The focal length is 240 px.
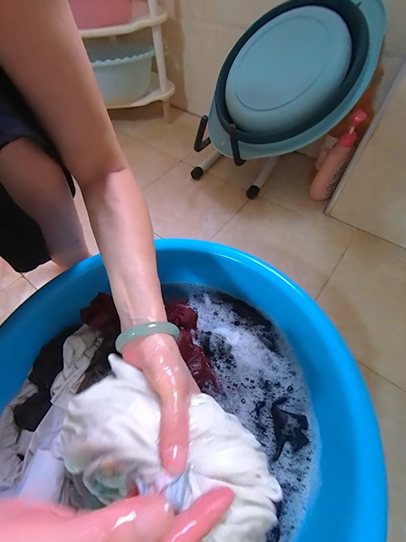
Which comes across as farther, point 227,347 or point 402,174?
point 402,174

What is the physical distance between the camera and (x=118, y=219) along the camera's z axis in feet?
0.928

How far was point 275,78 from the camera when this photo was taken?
0.630m

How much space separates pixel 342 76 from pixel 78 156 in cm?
57.5

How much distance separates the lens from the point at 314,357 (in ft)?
1.149

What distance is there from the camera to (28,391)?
0.353 metres

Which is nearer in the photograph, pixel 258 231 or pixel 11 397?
pixel 11 397

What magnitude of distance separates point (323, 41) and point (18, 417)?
89.6cm

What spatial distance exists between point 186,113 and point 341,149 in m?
0.709

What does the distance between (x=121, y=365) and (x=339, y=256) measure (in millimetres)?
576

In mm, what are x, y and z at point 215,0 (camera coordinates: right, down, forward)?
(35, -766, 686)

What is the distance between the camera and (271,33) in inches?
24.28

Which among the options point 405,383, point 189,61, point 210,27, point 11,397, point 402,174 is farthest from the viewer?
point 189,61

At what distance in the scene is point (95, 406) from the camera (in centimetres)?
23.1

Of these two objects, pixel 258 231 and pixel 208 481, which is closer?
pixel 208 481

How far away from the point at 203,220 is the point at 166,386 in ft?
1.792

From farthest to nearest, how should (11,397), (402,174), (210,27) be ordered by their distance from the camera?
(210,27) > (402,174) > (11,397)

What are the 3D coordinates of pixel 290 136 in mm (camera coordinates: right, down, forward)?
(210, -320, 580)

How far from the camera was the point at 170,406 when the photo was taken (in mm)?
200

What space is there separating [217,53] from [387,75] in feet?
1.607

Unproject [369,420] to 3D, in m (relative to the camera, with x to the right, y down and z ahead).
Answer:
(0.189, 0.170, 0.276)

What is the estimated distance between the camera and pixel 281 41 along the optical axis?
1.982ft

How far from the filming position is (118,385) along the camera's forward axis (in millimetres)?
238
